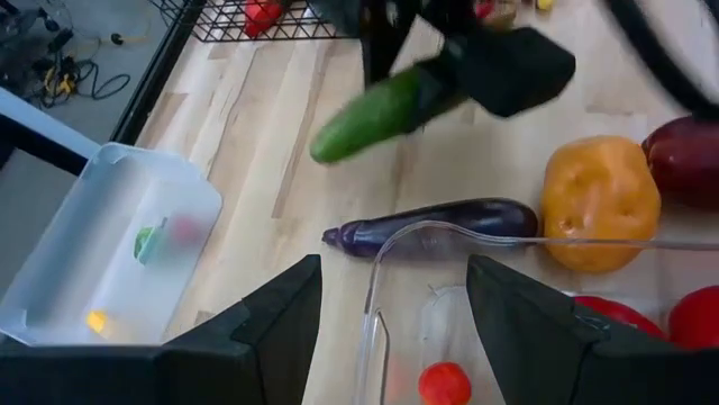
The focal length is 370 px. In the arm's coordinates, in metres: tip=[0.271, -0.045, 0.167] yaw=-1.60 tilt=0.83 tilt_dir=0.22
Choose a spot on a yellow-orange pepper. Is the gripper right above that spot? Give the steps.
Yellow-orange pepper: pixel (600, 203)
Spot straight below the gripper: (440, 336)
Error right in the picture ≈ 0.104 m
Error up in the picture ≈ 0.065 m
Picture right, in the arm's axes = (cos(yaw), sin(yaw)) = (cos(-1.60), sin(-1.60)) = (-0.029, -1.000)
Picture up, in the arm's axes = (-sin(yaw), cos(yaw)) = (1.000, -0.029)
Move = error right × picture right + error up × picture up = 0.104 × (-0.029, -1.000) + 0.065 × (1.000, -0.029) = (0.062, -0.106) m
Target = tip + move = (0.271, -0.045) + (0.062, -0.106) = (0.333, -0.151) m
Distance to move = √(0.062² + (-0.106)²) = 0.123 m
Lined up (within 0.02 m)? 0.123 ≥ 0.02, so no
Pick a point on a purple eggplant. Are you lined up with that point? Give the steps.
Purple eggplant: pixel (437, 215)
Spot straight below the gripper: (440, 336)
Error right in the picture ≈ 0.007 m
Error up in the picture ≈ 0.079 m
Picture right, in the arm's axes = (cos(yaw), sin(yaw)) = (cos(-1.60), sin(-1.60)) = (-0.029, -1.000)
Picture up, in the arm's axes = (-sin(yaw), cos(yaw)) = (1.000, -0.029)
Move = error right × picture right + error up × picture up = 0.007 × (-0.029, -1.000) + 0.079 × (1.000, -0.029) = (0.079, -0.009) m
Target = tip + move = (0.271, -0.045) + (0.079, -0.009) = (0.350, -0.054) m
Distance to move = √(0.079² + (-0.009)²) = 0.080 m
Lined up (within 0.02 m)? 0.080 ≥ 0.02, so no
